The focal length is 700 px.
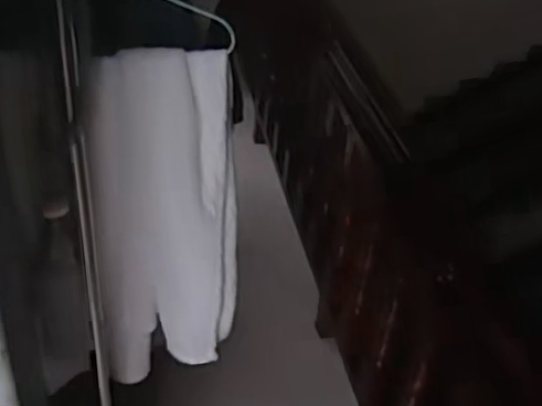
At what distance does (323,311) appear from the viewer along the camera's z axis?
193.7cm

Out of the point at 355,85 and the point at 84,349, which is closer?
the point at 84,349

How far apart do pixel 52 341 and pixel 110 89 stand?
0.427 metres

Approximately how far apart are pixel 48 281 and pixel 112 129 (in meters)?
0.256

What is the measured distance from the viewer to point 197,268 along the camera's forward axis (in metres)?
1.155

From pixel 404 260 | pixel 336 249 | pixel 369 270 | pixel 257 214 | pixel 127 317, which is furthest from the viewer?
pixel 257 214

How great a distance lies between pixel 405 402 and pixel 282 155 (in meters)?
1.090

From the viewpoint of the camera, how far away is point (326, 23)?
6.264 feet

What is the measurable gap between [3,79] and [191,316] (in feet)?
1.630

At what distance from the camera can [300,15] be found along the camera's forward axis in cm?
207.4

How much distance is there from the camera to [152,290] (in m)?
1.194

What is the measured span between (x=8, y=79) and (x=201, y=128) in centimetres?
27.0

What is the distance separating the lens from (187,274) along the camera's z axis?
1.161m

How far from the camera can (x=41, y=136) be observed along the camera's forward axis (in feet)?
3.260

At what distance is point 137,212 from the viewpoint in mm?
1098

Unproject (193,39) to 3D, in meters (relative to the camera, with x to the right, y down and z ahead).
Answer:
(-0.121, -0.258, 1.100)

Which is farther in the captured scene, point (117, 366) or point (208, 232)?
point (117, 366)

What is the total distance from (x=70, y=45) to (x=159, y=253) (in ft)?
1.289

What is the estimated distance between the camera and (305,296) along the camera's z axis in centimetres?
195.6

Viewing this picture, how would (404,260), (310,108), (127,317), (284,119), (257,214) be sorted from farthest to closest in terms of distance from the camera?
(257,214)
(284,119)
(310,108)
(404,260)
(127,317)

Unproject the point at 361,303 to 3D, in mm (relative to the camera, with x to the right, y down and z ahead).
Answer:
(215, 240, 1654)

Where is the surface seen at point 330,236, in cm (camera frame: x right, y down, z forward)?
(15.9, 9.0, 186.4)

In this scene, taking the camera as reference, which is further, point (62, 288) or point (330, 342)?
point (330, 342)
